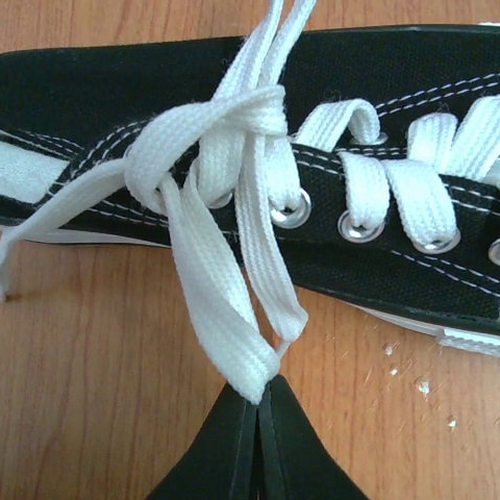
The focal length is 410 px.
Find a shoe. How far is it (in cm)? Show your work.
Location: (406, 181)
Endpoints: (259, 25), (259, 400)
Size in pixels = 400 - 25 = 375 px
Real size: about 7.6 cm
Depth = focal length * real size / size in pixels = 410 * 7.6 / 375 = 8.3 cm
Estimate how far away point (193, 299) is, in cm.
8.4
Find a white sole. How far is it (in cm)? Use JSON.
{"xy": [490, 344], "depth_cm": 9.7}
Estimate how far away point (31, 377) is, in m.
0.149
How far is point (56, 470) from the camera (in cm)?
14.2
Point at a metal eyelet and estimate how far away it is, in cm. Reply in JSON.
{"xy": [288, 219], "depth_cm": 8.9}
